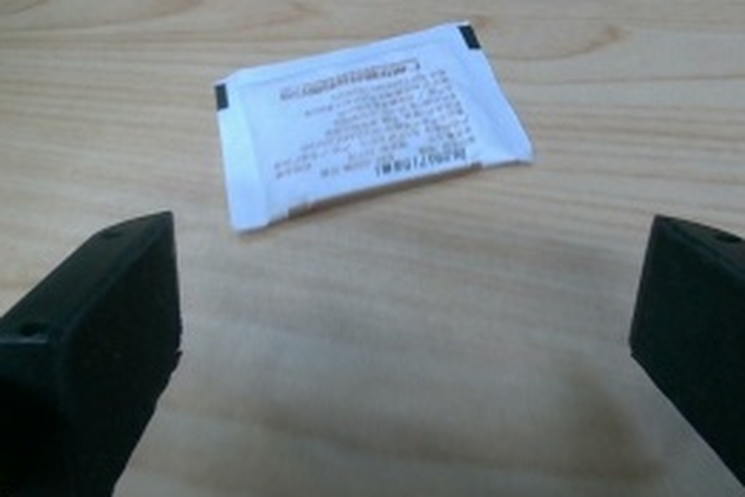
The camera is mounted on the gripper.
Q: Tell me the actual length of the thin white packet at (352, 121). Roughly is fine. Spell it out.
A: Seven centimetres.
